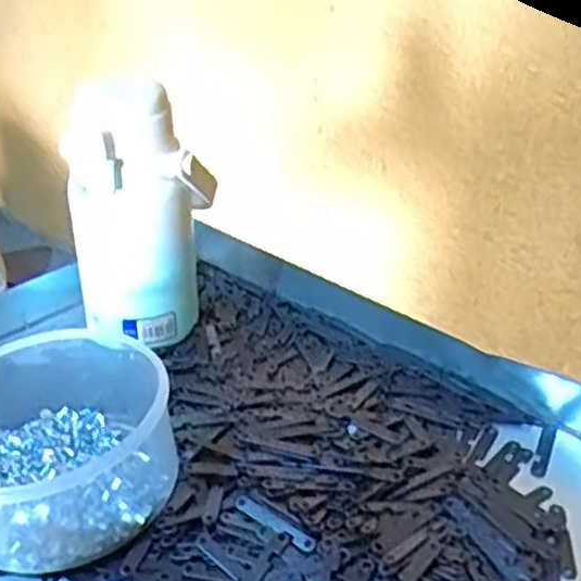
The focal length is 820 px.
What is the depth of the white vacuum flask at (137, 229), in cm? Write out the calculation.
Edges: (121, 78), (164, 348)
Real size: about 20.5 cm
Size in the image = sqrt((164 - 121)^2 + (348 - 78)^2) = 273 px
Depth = focal length * real size / size in the image = 820 * 20.5 / 273 = 61.6 cm
